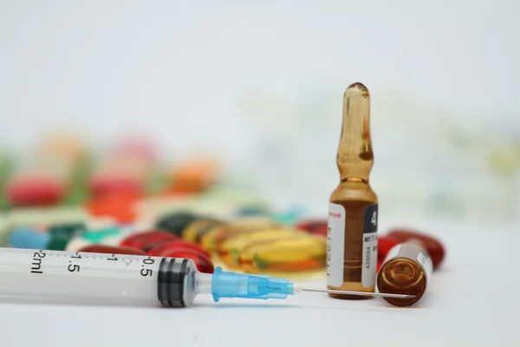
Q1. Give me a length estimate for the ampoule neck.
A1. 0.9 inches.

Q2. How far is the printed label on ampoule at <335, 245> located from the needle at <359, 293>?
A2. 0.5 inches.

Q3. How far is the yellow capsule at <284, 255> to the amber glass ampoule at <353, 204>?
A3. 1.2 inches.

